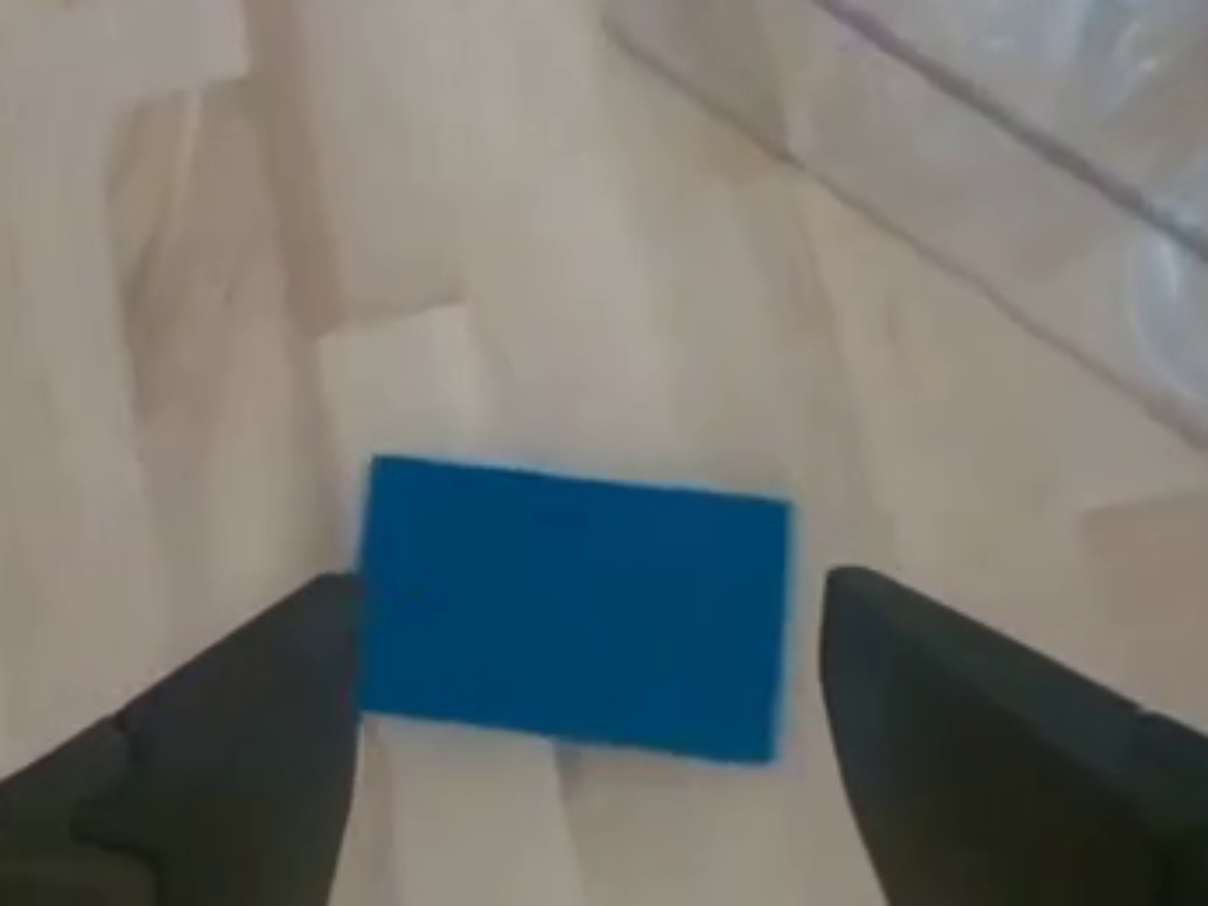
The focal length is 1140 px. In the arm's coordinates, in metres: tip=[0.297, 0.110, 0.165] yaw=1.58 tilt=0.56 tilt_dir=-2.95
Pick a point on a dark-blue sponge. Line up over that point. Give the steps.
Dark-blue sponge: pixel (575, 610)
Where the gripper would land: (616, 635)
Error right in the picture ≈ -0.010 m
Error up in the picture ≈ 0.006 m
Picture right, in the arm's axes = (cos(yaw), sin(yaw)) = (cos(1.58), sin(1.58)) = (-0.009, 1.000)
Picture up, in the arm's axes = (-sin(yaw), cos(yaw)) = (-1.000, -0.009)
Move = error right * picture right + error up * picture up = -0.010 * (-0.009, 1.000) + 0.006 * (-1.000, -0.009) = (-0.006, -0.010) m
Target = tip + move = (0.297, 0.110) + (-0.006, -0.010) = (0.291, 0.100) m
Distance to move = sqrt((-0.006)^2 + (-0.010)^2) = 0.012 m
Lined up to begin with (within 0.02 m)? 0.012 < 0.02, so yes
